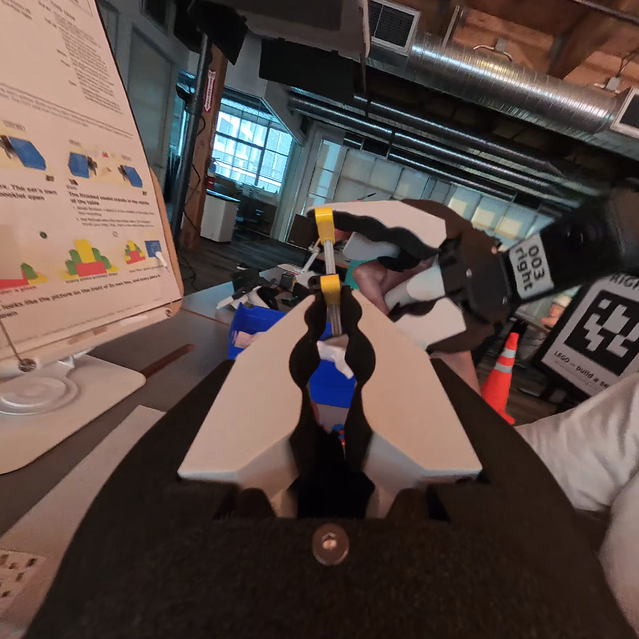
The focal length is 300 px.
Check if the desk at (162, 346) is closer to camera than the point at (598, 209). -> no
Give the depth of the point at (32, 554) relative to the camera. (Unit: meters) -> 0.259 meters
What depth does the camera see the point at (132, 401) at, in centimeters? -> 46.2 centimeters
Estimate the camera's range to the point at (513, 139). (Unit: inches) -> 190.7 inches
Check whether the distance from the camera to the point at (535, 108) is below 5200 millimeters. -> yes
